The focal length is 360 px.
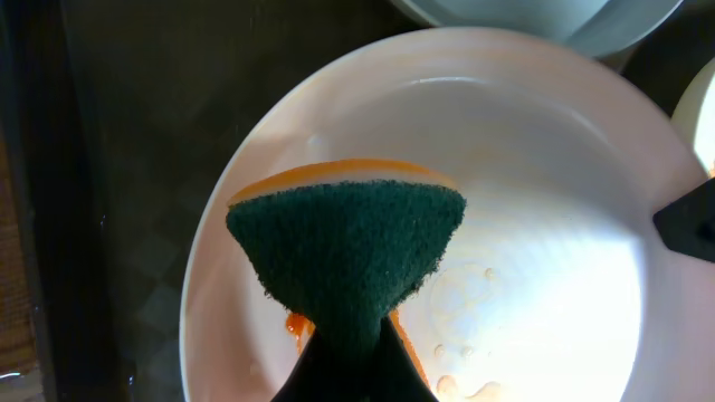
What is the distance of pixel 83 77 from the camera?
0.404 feet

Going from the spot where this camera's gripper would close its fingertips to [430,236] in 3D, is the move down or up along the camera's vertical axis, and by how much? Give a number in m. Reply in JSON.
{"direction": "up", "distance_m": 0.027}

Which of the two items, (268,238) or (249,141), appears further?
(249,141)

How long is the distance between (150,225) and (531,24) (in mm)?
177

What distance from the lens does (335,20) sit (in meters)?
0.145

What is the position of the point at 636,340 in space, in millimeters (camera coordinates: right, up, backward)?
(113, -56, -146)

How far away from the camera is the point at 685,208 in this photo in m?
0.128

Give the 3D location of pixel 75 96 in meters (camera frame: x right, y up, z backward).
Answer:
(-0.096, 0.036, -0.122)

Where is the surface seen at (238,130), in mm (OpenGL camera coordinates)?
(-44, 26, -132)

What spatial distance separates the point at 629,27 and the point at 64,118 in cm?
24.1

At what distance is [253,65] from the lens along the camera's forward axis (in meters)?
0.136

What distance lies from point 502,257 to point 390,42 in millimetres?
91

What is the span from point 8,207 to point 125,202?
3.5 cm

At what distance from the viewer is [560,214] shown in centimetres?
14.4

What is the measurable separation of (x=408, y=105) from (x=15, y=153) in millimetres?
133

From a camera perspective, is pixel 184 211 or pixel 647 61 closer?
pixel 184 211

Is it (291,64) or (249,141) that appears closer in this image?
(249,141)

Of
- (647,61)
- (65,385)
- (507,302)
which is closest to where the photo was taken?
(65,385)

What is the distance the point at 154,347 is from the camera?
119 mm

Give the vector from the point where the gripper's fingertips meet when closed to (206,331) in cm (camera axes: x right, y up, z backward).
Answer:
(-4.7, -0.7, -1.8)

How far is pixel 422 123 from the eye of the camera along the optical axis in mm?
136

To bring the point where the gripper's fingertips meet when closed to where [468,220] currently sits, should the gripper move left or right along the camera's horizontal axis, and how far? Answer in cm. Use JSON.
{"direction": "right", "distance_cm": 4.3}

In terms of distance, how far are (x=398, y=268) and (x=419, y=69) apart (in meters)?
0.085

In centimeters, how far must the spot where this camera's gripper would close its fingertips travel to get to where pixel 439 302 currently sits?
5.3

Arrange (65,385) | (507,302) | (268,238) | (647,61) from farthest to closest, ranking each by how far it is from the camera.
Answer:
(647,61), (507,302), (65,385), (268,238)

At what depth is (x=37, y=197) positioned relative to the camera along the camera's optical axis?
116 millimetres

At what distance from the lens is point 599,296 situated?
14.5 centimetres
